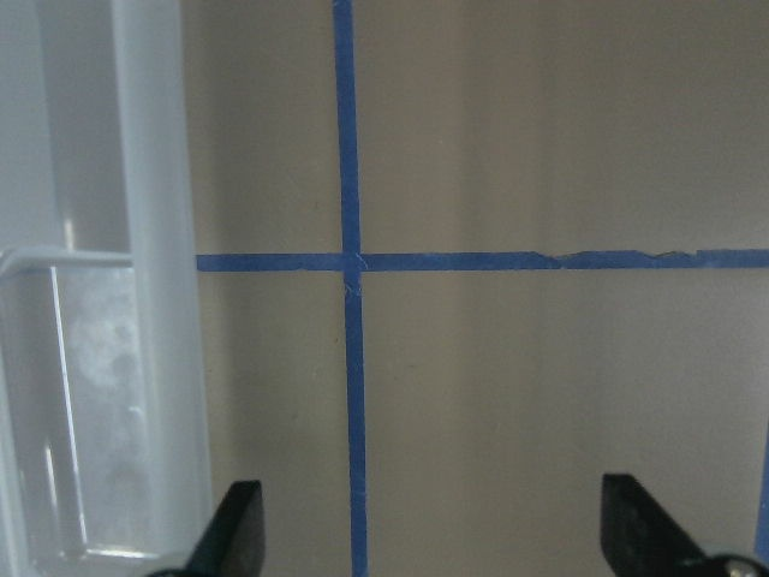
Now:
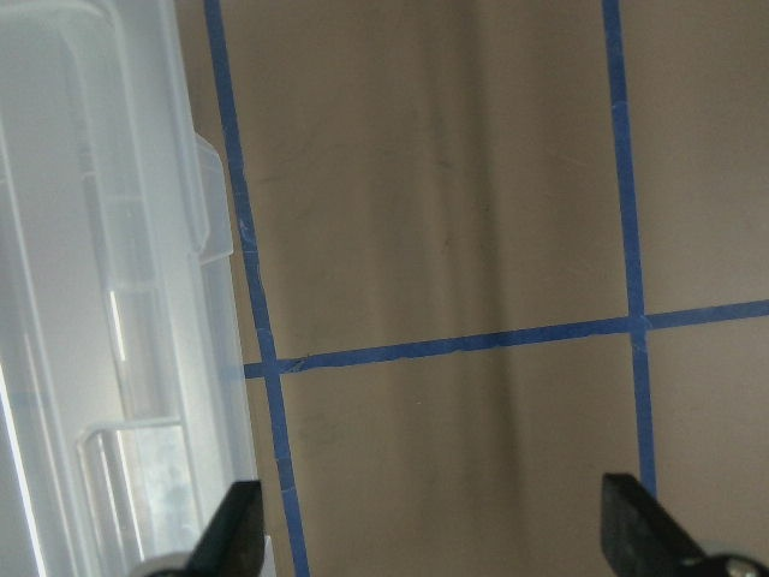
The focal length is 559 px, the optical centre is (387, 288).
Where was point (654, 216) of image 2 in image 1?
[376, 139]
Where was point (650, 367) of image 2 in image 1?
[364, 313]
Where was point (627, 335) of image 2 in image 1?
[340, 275]
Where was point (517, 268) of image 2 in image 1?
[219, 184]
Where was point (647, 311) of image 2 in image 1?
[363, 250]
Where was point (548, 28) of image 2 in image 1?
out of view
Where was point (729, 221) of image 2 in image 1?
[462, 154]
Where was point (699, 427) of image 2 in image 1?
[416, 388]
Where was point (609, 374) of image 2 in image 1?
[318, 316]
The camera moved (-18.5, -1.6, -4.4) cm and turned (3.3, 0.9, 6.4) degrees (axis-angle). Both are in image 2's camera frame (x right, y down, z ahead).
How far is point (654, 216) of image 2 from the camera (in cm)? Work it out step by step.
In image 1: (376, 139)
Lens distortion: small
Corrected for the turn = (376, 139) rotated by (-3.3, -0.9, -6.4) degrees = (353, 175)
Parallax in x = 353 - 654 = -301 px
Pixels from centre = 353 - 387 = -34 px
Depth = (focal length * move right - pixels from centre * move ahead) / parallax = (559 * (-18.5) - (-34) * (-4.4)) / (-301) = (-10341.5 - 149.6) / (-301) = -10491.1 / (-301) = 34.9 cm
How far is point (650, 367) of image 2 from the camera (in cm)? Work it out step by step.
In image 1: (364, 313)
Lens distortion: small
Corrected for the turn = (364, 313) rotated by (-3.3, -0.9, -6.4) degrees = (360, 348)
Parallax in x = 360 - 650 = -290 px
Pixels from centre = 360 - 387 = -27 px
Depth = (focal length * move right - pixels from centre * move ahead) / parallax = (559 * (-18.5) - (-27) * (-4.4)) / (-290) = (-10341.5 - 118.8) / (-290) = -10460.3 / (-290) = 36.1 cm
